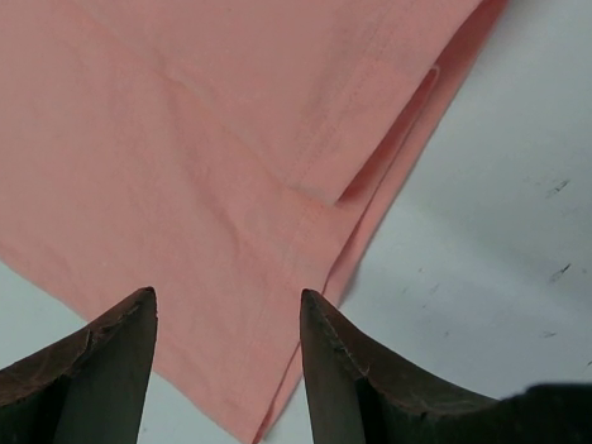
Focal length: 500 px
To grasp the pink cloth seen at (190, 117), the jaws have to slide left.
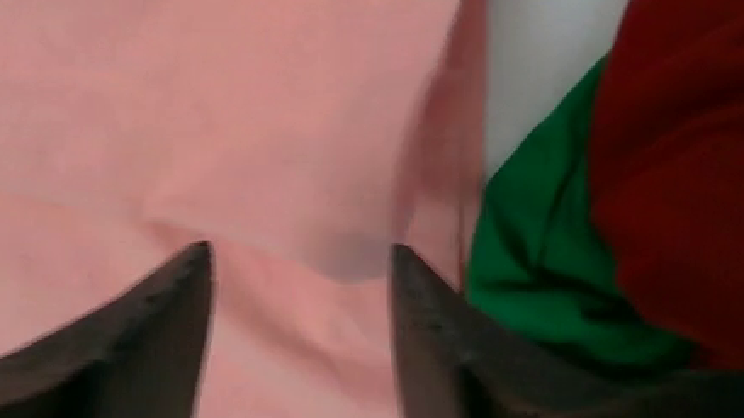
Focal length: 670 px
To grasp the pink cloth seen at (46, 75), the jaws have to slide left.
